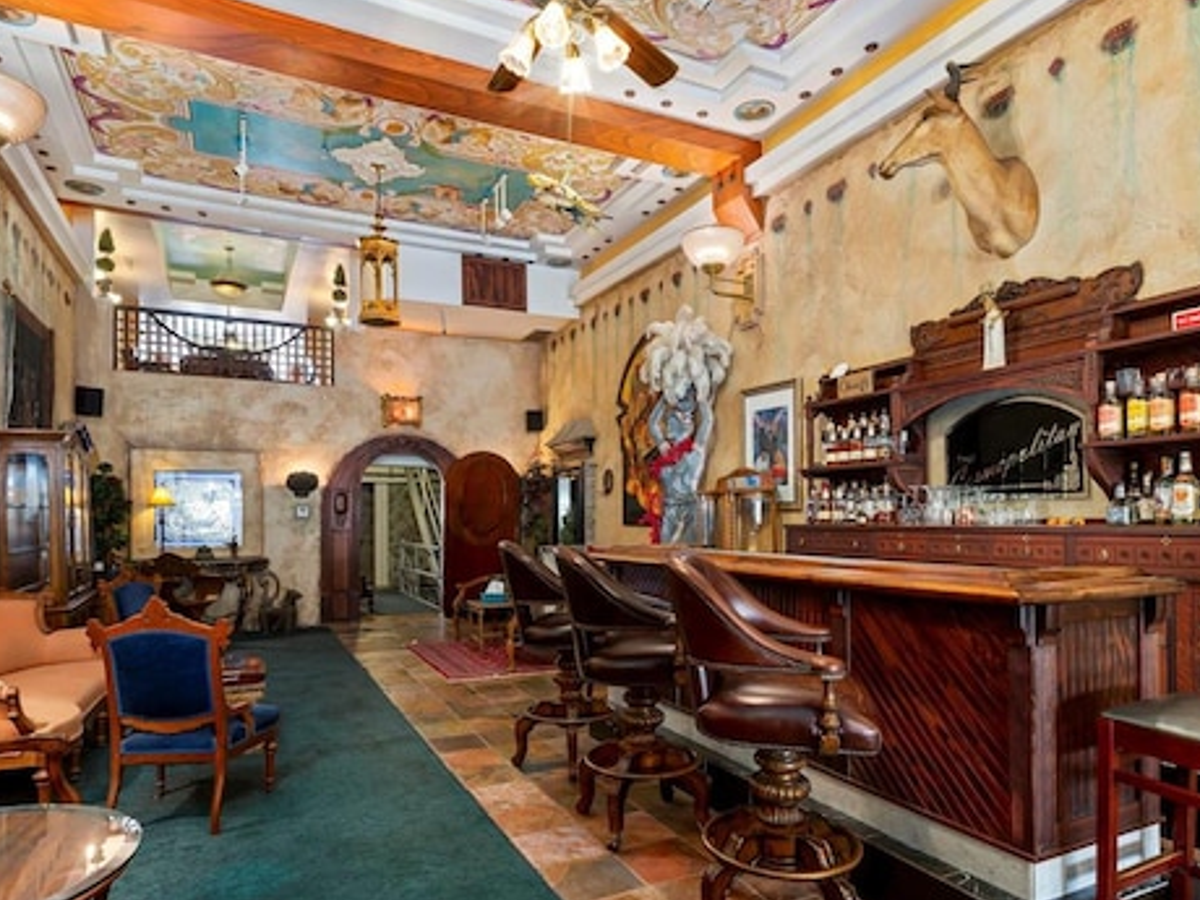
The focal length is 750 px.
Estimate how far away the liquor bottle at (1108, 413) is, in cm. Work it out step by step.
Opposite edges: (1110, 380), (1110, 440)
True size ≈ 28.4 cm
Size in the image = 440 - 380 = 60 px
Distance from the camera = focal length * true size / size in the image = 750 * 28.4 / 60 = 355.0 cm
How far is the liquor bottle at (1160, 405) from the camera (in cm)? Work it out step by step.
Opposite edges: (1160, 371), (1162, 432)
True size ≈ 27.7 cm
Size in the image = sqrt((1162 - 1160)^2 + (432 - 371)^2) = 61 px
Distance from the camera = focal length * true size / size in the image = 750 * 27.7 / 61 = 340.6 cm
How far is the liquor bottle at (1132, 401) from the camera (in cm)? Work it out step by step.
Opposite edges: (1129, 367), (1136, 436)
True size ≈ 32.2 cm
Size in the image = sqrt((1136 - 1129)^2 + (436 - 367)^2) = 69 px
Distance from the camera = focal length * true size / size in the image = 750 * 32.2 / 69 = 350.0 cm
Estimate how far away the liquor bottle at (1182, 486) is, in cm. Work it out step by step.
Opposite edges: (1185, 450), (1183, 522)
True size ≈ 31.3 cm
Size in the image = sqrt((1185 - 1183)^2 + (522 - 450)^2) = 72 px
Distance from the camera = focal length * true size / size in the image = 750 * 31.3 / 72 = 326.0 cm
